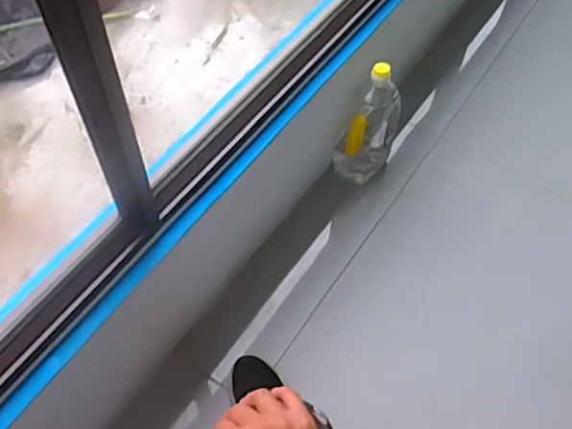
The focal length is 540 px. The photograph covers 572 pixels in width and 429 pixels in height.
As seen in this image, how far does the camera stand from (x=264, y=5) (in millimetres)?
2112

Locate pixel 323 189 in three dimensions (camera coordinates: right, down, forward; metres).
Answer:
(0.087, -0.056, 1.296)

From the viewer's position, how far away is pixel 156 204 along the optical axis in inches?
30.86

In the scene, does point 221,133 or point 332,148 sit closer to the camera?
point 221,133

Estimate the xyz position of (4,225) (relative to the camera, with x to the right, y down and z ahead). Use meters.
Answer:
(-0.705, 0.028, 1.329)

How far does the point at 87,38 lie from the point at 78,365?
2.047 feet

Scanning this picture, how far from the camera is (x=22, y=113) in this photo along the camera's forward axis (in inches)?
58.37

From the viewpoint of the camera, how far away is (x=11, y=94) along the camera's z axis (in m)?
1.519

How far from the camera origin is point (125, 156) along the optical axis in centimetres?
67.7

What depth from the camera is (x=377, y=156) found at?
1.219 metres

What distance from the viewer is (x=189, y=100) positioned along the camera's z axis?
5.047 ft

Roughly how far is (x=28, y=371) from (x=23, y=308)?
0.083m

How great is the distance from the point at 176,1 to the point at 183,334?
4.012ft

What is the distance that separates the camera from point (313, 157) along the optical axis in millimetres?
1243

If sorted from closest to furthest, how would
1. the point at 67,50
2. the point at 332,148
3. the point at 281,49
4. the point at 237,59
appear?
1. the point at 67,50
2. the point at 281,49
3. the point at 332,148
4. the point at 237,59

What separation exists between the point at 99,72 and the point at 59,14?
0.071 meters

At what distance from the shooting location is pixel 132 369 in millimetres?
987

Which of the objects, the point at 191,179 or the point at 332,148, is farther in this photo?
the point at 332,148

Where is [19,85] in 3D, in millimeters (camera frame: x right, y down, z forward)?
(-752, -360, 1530)

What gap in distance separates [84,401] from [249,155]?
0.521 meters

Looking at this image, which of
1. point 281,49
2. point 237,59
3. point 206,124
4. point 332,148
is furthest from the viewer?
point 237,59

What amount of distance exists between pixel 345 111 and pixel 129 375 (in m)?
0.721

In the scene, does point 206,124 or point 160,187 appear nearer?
point 160,187
